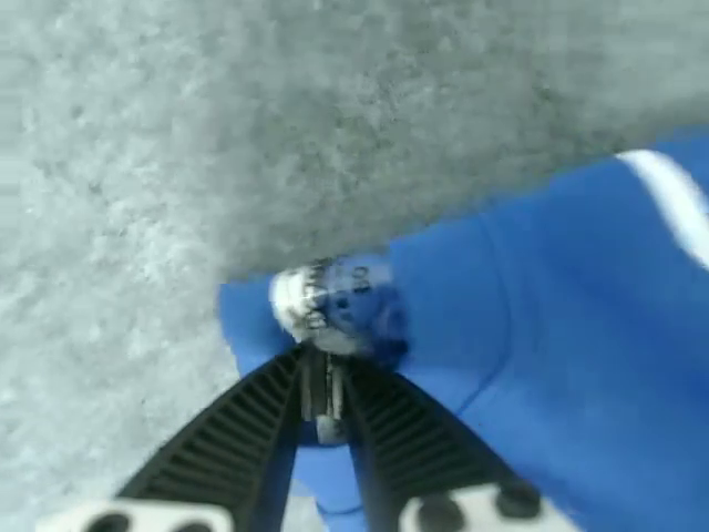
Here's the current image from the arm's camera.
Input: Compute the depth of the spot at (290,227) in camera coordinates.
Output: 11.8 cm
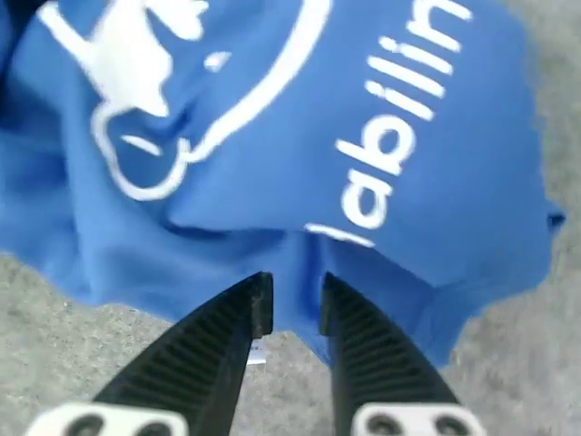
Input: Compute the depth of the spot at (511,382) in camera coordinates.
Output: 21.4 cm
